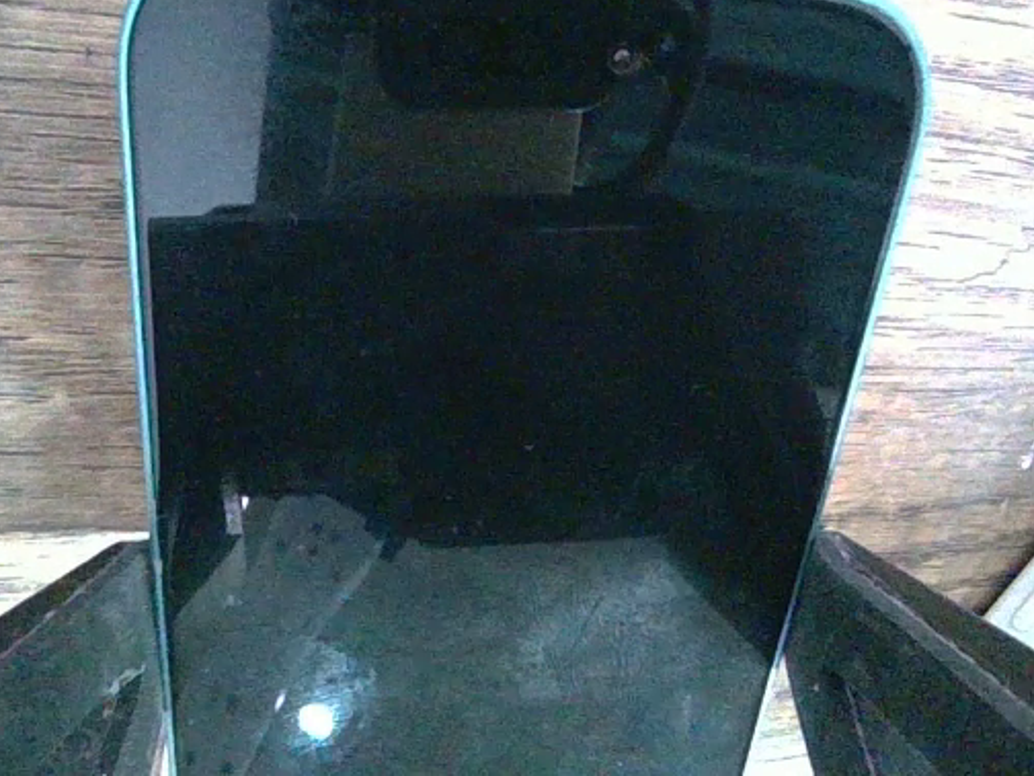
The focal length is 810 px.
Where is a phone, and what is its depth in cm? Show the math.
Pixel: (511, 233)
Opposite edges: (138, 351), (860, 351)
Span in pixels = 860 − 138 = 722 px
True span ≈ 7.2 cm
Depth = focal length × true span / span in pixels = 810 × 7.2 / 722 = 8.1 cm
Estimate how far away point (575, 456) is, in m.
0.08
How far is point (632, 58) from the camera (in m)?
0.07
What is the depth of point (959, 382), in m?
0.14
